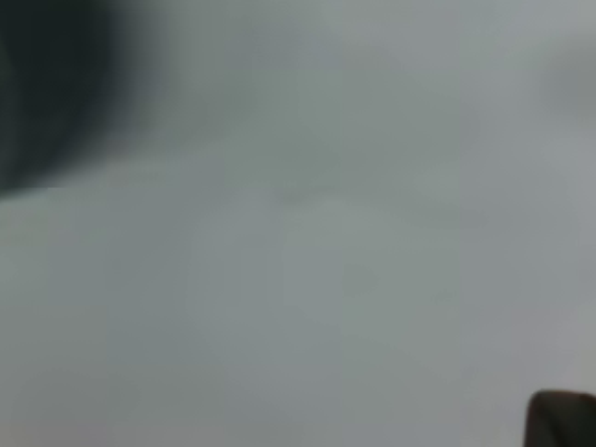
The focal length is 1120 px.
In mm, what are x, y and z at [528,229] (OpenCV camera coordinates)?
(64, 1, 318)

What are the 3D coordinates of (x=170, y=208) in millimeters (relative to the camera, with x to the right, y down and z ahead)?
(-40, -5, 352)

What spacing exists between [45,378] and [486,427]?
0.494 ft

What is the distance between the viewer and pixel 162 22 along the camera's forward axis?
33.0cm

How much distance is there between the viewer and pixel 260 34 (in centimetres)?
32.3

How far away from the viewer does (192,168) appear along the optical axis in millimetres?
344

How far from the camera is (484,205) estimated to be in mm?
320

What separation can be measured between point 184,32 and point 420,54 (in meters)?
0.071

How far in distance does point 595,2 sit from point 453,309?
96 mm

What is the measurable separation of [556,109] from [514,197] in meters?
0.028

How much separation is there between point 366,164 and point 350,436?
0.296ft

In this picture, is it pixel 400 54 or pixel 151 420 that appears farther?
pixel 151 420

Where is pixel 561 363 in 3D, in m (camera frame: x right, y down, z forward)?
(0.074, 0.039, 0.328)

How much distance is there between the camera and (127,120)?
34.6 centimetres

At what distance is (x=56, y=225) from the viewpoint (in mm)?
367

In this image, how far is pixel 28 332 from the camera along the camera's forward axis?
0.384 metres

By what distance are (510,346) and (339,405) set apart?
0.191 ft

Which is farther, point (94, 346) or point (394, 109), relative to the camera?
point (94, 346)

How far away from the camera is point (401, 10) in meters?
0.308

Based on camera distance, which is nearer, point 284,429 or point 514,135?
point 514,135

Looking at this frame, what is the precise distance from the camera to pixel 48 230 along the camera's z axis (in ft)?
1.209
